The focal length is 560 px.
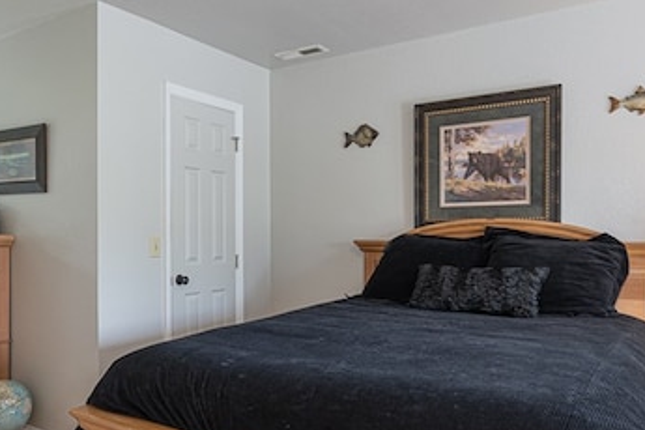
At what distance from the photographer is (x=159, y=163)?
3.34 m

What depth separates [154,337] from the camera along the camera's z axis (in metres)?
3.26

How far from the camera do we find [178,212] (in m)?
3.49

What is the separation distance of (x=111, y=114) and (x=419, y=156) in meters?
1.94

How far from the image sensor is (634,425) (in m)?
1.34

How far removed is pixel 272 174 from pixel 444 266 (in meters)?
1.72

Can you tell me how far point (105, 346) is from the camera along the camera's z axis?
2.91m

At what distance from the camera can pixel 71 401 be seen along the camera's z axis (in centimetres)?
298

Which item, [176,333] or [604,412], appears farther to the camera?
[176,333]

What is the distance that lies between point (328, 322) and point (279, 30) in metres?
1.99

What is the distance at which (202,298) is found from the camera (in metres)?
3.68

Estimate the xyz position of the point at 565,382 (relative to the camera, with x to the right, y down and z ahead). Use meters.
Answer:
(0.62, 0.43, 1.49)

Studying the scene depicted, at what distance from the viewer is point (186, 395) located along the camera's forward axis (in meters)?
1.65

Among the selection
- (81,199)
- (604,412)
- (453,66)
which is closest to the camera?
(604,412)

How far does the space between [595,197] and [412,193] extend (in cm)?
104

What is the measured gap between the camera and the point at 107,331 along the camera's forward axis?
2932 mm

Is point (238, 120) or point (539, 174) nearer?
point (539, 174)

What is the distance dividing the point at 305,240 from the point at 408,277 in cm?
117

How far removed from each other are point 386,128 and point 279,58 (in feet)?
3.06

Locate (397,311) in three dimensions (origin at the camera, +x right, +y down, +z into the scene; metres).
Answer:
(0.35, 0.48, 2.76)

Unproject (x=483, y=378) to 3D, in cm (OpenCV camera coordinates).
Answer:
(41, 43, 149)

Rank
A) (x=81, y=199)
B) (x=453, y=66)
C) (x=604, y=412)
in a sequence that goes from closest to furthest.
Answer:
(x=604, y=412)
(x=81, y=199)
(x=453, y=66)

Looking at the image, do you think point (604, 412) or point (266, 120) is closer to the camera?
point (604, 412)
